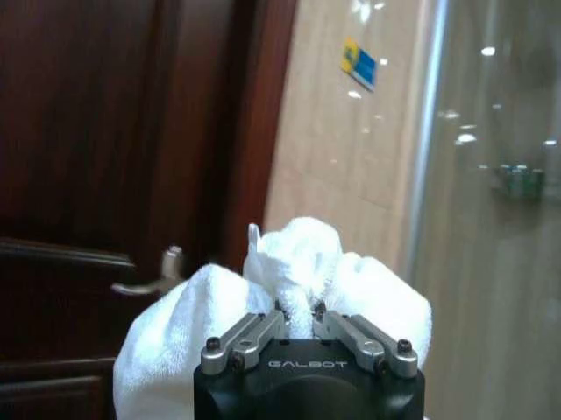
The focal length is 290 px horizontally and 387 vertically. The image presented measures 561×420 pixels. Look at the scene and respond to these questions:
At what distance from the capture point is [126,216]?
0.48 m

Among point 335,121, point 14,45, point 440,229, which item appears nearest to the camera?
point 14,45

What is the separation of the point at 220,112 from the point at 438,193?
63.0 cm

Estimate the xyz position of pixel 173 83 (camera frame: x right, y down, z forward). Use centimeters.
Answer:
(-20.6, -17.0, 50.2)

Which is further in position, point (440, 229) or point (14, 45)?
point (440, 229)

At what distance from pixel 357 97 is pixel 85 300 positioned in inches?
25.33

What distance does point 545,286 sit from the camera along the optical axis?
1.994 feet

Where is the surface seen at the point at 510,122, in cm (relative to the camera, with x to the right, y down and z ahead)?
(55.2, -16.6, 70.8)

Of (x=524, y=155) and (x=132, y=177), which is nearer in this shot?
(x=132, y=177)

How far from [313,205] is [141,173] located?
1.124 ft

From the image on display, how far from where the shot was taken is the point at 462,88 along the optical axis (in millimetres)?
815

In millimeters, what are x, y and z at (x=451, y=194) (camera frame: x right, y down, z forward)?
(450, -33, 784)

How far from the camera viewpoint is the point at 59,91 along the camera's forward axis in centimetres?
42.4

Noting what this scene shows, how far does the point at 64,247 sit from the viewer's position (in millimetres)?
440

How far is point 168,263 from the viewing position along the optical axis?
52.5 cm

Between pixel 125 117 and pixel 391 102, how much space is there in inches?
25.55

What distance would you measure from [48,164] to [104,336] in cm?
22.6

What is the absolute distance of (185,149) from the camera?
52.0 cm

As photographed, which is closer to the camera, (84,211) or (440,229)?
(84,211)

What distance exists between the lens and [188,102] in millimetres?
515

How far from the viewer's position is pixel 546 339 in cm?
59.3

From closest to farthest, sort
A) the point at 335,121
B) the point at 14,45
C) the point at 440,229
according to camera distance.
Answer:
the point at 14,45 → the point at 335,121 → the point at 440,229

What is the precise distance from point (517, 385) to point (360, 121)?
0.56m
